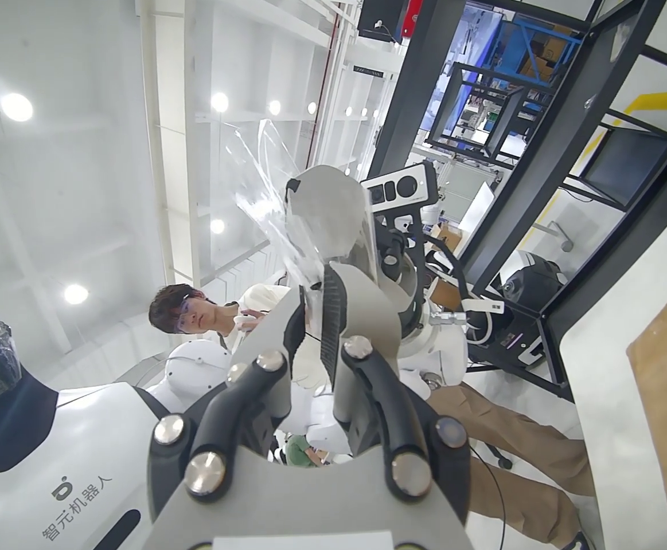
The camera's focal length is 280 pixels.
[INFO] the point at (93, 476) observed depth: 11.1 inches
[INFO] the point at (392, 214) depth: 10.3 inches
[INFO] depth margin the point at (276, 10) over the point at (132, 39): 54.0 inches
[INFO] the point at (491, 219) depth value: 34.4 inches
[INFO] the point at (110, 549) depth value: 10.2 inches
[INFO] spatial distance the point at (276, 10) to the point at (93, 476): 230.1 inches
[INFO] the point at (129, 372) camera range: 148.0 inches
